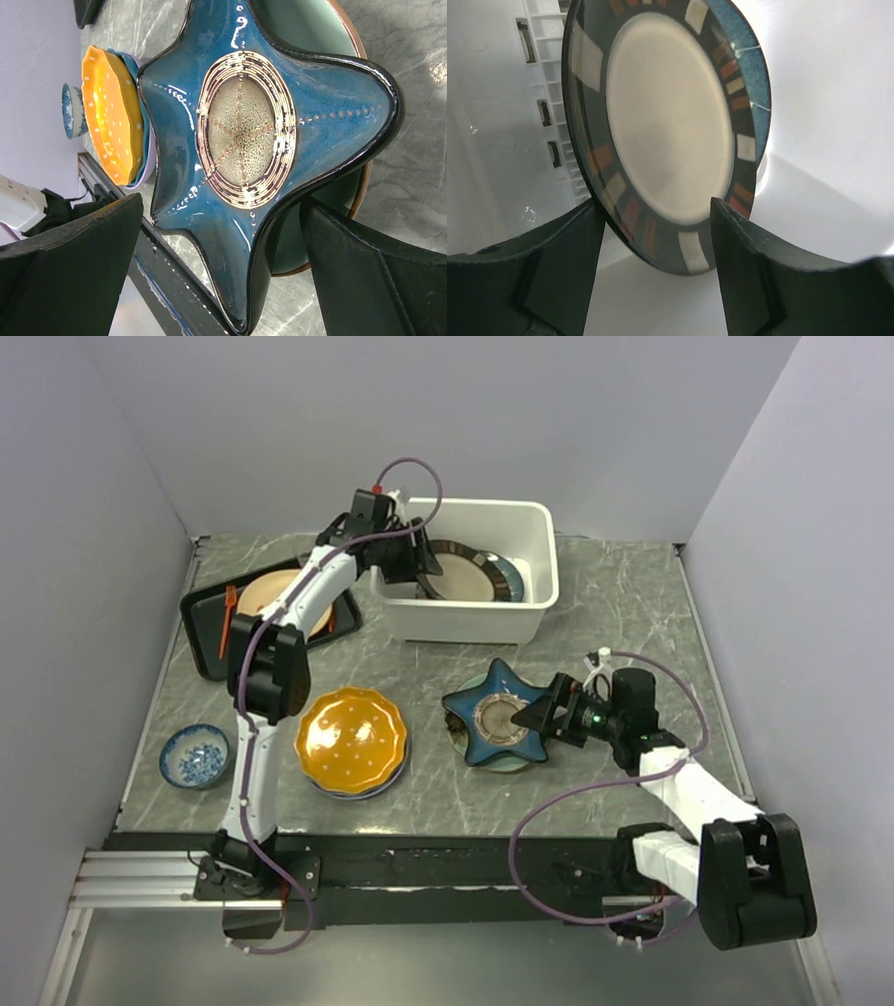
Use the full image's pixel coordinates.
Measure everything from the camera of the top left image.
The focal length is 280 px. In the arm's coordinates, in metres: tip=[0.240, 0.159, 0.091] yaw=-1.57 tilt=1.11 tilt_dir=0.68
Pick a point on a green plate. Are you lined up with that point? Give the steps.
Green plate: pixel (307, 28)
Spot straight below the gripper: (266, 192)
Gap right in the image ≈ 0.032 m
Gap up in the image ≈ 0.087 m
Image right, in the arm's axes = (cos(yaw), sin(yaw)) = (cos(-1.57), sin(-1.57)) = (0.001, -1.000)
Image up, in the arm's axes = (-sin(yaw), cos(yaw)) = (1.000, 0.001)
Move = gap right * image right + gap up * image up = 0.032 * (0.001, -1.000) + 0.087 * (1.000, 0.001) = (0.087, -0.032) m
New position = tip + move = (0.240, 0.159) + (0.087, -0.032) = (0.327, 0.127) m
Distance to move = sqrt(0.087^2 + (-0.032)^2) = 0.093 m
Lined up (within 0.02 m)? 0.093 >= 0.02, so no
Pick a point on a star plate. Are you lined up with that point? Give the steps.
Star plate: pixel (241, 126)
Spot straight below the gripper: (266, 192)
Gap right in the image ≈ -0.024 m
Gap up in the image ≈ 0.042 m
Image right, in the arm's axes = (cos(yaw), sin(yaw)) = (cos(-1.57), sin(-1.57)) = (0.001, -1.000)
Image up, in the arm's axes = (-sin(yaw), cos(yaw)) = (1.000, 0.001)
Move = gap right * image right + gap up * image up = -0.024 * (0.001, -1.000) + 0.042 * (1.000, 0.001) = (0.042, 0.024) m
New position = tip + move = (0.240, 0.159) + (0.042, 0.024) = (0.282, 0.183) m
Distance to move = sqrt(0.042^2 + 0.024^2) = 0.048 m
Lined up (within 0.02 m)? 0.048 >= 0.02, so no
